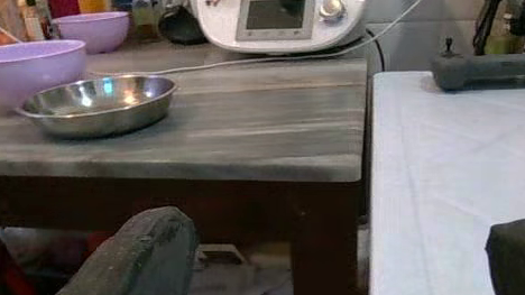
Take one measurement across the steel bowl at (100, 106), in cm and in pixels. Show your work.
Actual span: about 13.3 cm
Opposite edges: (29, 117), (170, 97)
Span in pixels = sqrt((170 - 29)^2 + (117 - 97)^2) = 142 px
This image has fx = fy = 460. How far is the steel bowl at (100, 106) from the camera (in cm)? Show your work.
Depth = focal length * actual span / span in pixels = 460 * 13.3 / 142 = 43.1 cm
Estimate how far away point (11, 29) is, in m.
0.827
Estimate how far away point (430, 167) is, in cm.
35.4
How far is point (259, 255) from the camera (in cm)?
103.9
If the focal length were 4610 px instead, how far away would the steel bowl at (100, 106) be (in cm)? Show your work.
Depth = focal length * actual span / span in pixels = 4610 * 13.3 / 142 = 431.8 cm
